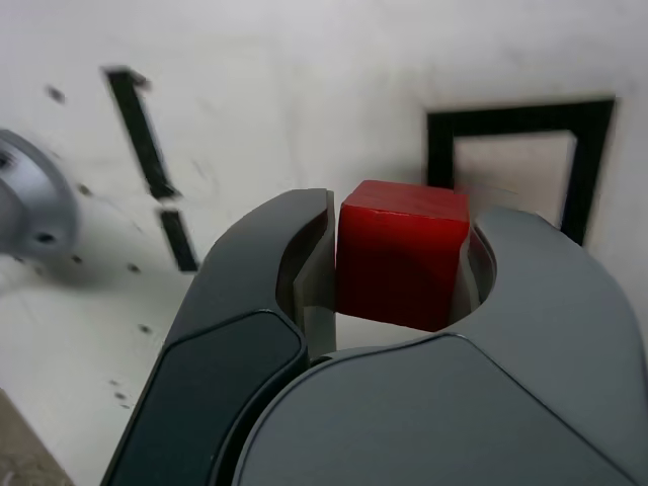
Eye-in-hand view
depth to the surface at (77,348)	15 in
front-most of the surface at (573,62), the surface at (139,154)	the surface at (573,62)
distance from the surface at (620,263) to the surface at (139,154)	12 in
distance camera to the surface at (547,300)	3 in
